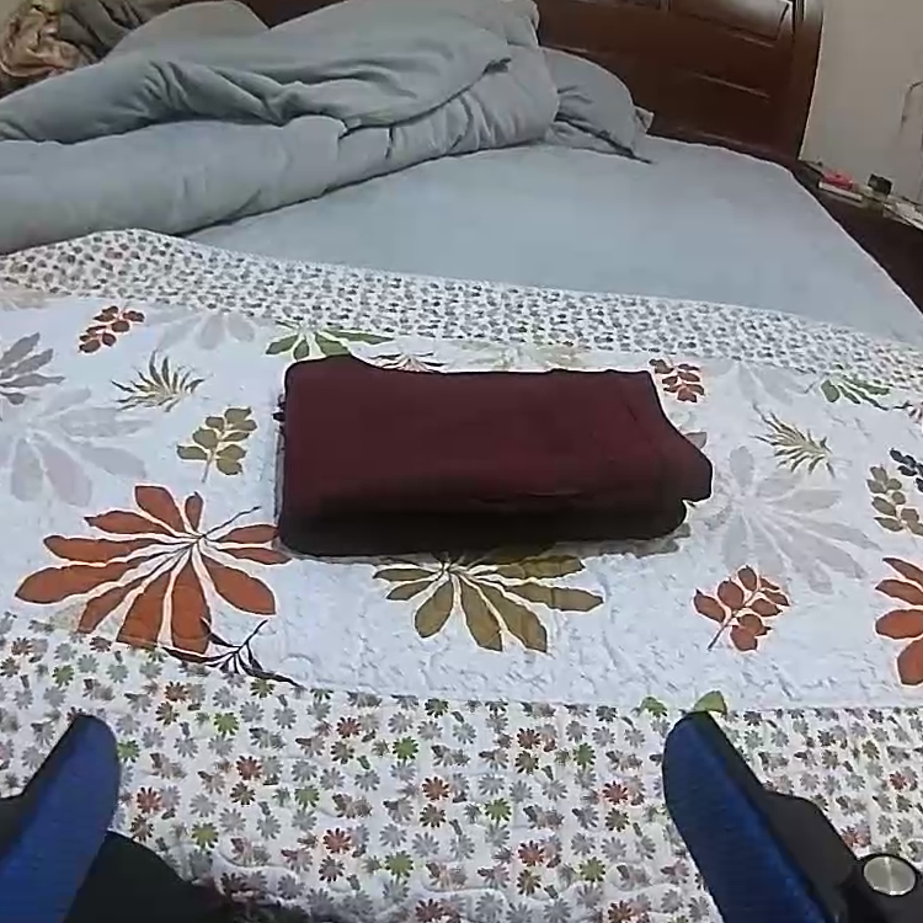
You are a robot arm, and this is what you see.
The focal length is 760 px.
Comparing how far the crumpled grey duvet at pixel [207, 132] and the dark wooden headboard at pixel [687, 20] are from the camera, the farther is the dark wooden headboard.
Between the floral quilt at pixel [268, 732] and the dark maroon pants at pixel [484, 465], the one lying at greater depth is the dark maroon pants.
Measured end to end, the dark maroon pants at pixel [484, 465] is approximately 13 inches.
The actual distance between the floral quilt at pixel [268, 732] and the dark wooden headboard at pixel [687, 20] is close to 85 inches.
